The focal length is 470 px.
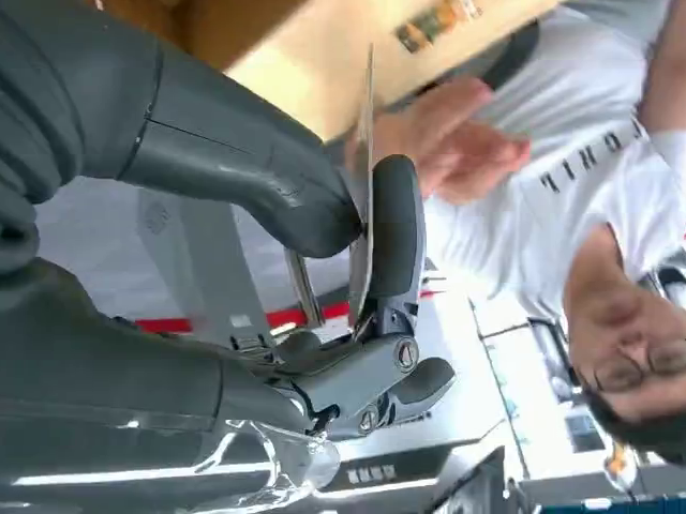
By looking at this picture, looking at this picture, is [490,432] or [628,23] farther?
[490,432]

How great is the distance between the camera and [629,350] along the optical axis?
2.088 ft

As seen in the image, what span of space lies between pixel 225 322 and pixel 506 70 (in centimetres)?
83.6

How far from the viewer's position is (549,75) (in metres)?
0.760

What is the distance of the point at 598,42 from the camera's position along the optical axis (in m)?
0.747

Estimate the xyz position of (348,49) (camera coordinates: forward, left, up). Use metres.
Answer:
(0.485, -0.007, 0.217)

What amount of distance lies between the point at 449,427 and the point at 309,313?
10.545ft

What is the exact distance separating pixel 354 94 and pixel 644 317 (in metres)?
0.507

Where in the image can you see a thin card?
[366, 140]

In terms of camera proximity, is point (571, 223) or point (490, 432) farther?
point (490, 432)

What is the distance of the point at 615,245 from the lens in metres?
0.753

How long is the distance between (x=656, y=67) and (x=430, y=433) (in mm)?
3933

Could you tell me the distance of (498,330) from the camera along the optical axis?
4.461 m

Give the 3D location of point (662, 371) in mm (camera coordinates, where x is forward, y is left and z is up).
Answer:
(615, -439, -157)

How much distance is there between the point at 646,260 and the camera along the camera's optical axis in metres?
0.780

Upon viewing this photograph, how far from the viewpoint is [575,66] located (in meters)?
0.753

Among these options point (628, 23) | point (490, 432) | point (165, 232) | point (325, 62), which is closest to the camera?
point (325, 62)

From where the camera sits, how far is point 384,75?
55.0 centimetres
